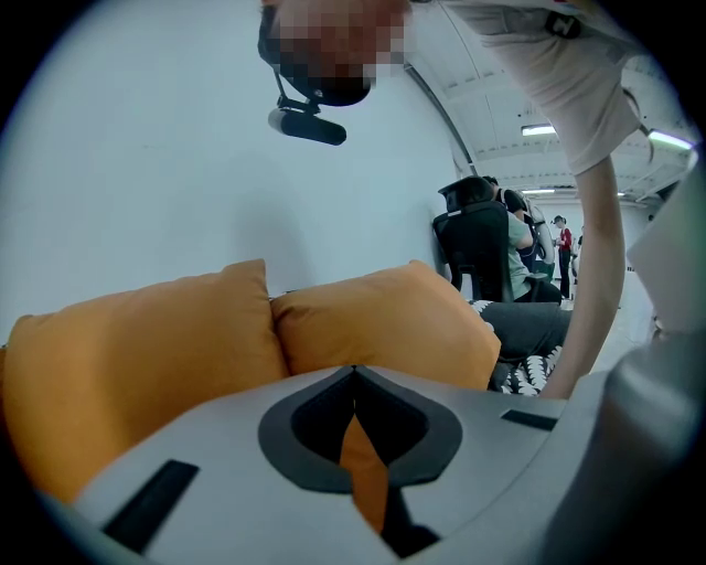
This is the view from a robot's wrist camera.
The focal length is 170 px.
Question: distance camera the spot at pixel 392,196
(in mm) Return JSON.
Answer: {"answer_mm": 732}

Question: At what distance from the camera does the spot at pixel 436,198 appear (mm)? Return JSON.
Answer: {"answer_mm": 1107}

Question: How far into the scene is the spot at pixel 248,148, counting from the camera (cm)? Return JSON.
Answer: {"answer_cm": 30.9}

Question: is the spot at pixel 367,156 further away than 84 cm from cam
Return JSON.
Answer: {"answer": false}

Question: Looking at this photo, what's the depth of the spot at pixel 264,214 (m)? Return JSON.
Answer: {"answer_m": 0.361}

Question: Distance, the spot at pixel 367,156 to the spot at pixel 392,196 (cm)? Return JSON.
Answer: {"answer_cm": 21.8}

